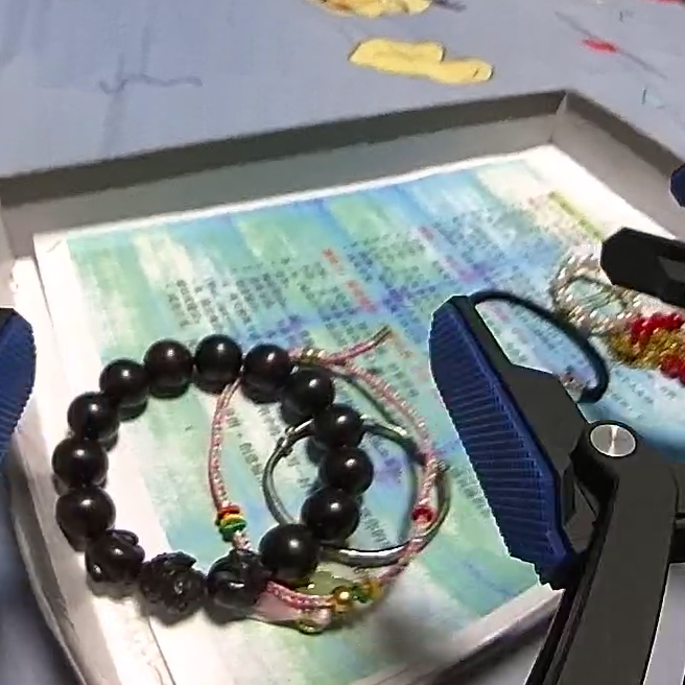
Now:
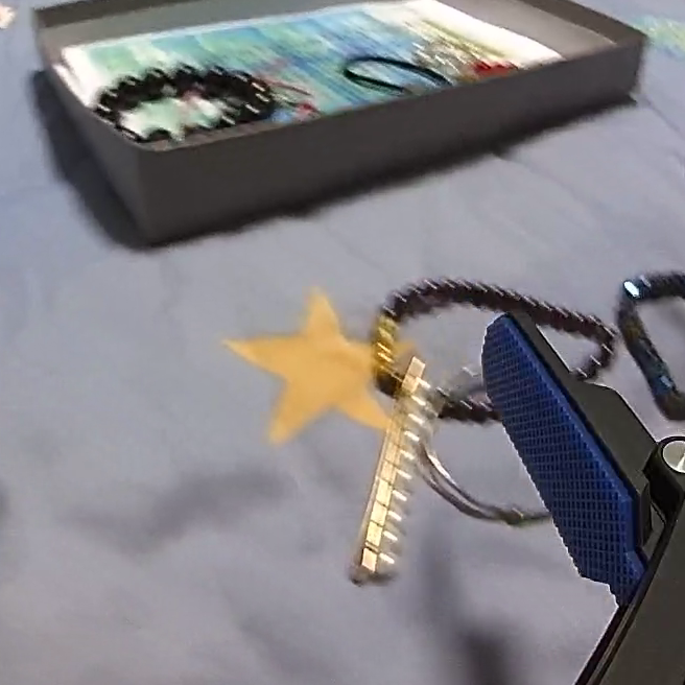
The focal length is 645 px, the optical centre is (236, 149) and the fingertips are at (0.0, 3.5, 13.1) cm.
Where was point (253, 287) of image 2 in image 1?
out of view
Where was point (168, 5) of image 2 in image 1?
[190, 175]
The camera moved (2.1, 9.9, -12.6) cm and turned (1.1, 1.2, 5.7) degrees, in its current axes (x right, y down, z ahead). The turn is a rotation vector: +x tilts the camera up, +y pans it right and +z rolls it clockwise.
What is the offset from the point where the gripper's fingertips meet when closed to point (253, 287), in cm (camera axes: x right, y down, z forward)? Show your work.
In image 1: out of view, so can't triangulate
Depth ≈ 18.6 cm
Right of the camera = (x - centre x) * depth / focal length = (253 - 236) * 18.6 / 645 = 0.5 cm
Down from the camera = (y - centre y) * depth / focal length = (287 - 149) * 18.6 / 645 = 4.0 cm
Offset = (right, down, depth) - fingertips = (0.5, 4.0, 18.6) - (0.0, 3.5, 13.1) = (0.5, 0.5, 5.5) cm
Is that point where the fingertips would close? no
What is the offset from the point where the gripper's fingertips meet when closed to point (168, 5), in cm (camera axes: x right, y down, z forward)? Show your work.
In image 1: (190, 175)
Lens distortion: small
Corrected for the turn = (190, 175) rotated by (-1.1, -1.2, -5.7) degrees = (180, 193)
Disparity in y = 193 - 5 = 188 px
Pixels from centre = 193 - 149 = 44 px
Depth = (focal length * move down - pixels from centre * move ahead) / disparity = (645 * 9.9 - 44 * (-12.6)) / 188 = (6385.5 - (-554.4)) / 188 = 6939.9 / 188 = 36.9 cm
Right of the camera ≈ -4.0 cm
Down from the camera ≈ -8.4 cm
Offset = (right, down, depth) - fingertips = (-4.0, -8.4, 36.9) - (0.0, 3.5, 13.1) = (-4.0, -11.9, 23.8) cm
Is that point where the fingertips would close? no
